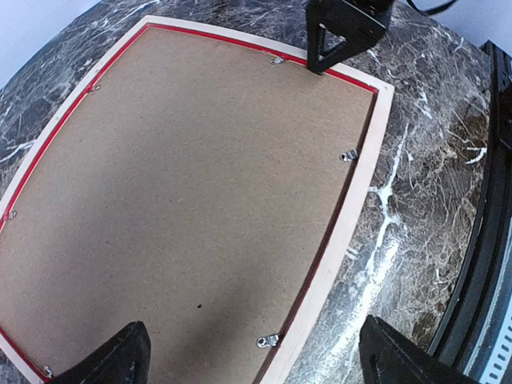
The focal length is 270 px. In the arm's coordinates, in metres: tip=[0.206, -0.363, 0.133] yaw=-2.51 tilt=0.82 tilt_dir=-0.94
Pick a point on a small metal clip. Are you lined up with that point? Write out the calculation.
Small metal clip: at (270, 340)
Spot straight below the gripper: (255, 320)
Offset right in the picture: about 0.012 m
Offset up in the picture: about -0.016 m
Picture right, in the arm's axes = (cos(yaw), sin(yaw)) = (cos(-2.51), sin(-2.51)) = (-0.807, -0.590)
Picture up, in the arm's axes = (-sin(yaw), cos(yaw)) = (0.590, -0.807)
Move = offset right * picture right + offset up * picture up = 0.012 * (-0.807, -0.590) + (-0.016) * (0.590, -0.807) = (-0.019, 0.006) m
Target = tip + move = (0.206, -0.363) + (-0.019, 0.006) = (0.187, -0.357) m
Length of the move = sqrt((-0.019)^2 + 0.006^2) = 0.01992 m
Lined up (within 0.02 m)? 0.01992 < 0.02, so yes
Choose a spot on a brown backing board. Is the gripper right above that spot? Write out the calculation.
Brown backing board: at (184, 192)
Spot straight below the gripper: (255, 320)
Offset right in the picture: about -0.059 m
Offset up in the picture: about 0.107 m
Picture right, in the arm's axes = (cos(yaw), sin(yaw)) = (cos(-2.51), sin(-2.51)) = (-0.807, -0.590)
Picture up, in the arm's axes = (-sin(yaw), cos(yaw)) = (0.590, -0.807)
Move = offset right * picture right + offset up * picture up = -0.059 * (-0.807, -0.590) + 0.107 * (0.590, -0.807) = (0.111, -0.052) m
Target = tip + move = (0.206, -0.363) + (0.111, -0.052) = (0.317, -0.415) m
Length of the move = sqrt(0.111^2 + (-0.052)^2) = 0.123 m
Lined up (within 0.02 m)? 0.123 >= 0.02, so no
